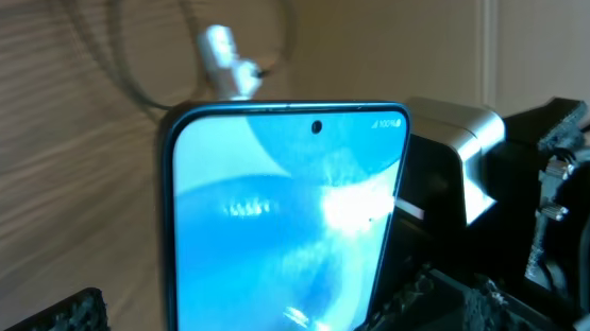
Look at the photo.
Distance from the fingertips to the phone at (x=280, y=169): 1.6 in.
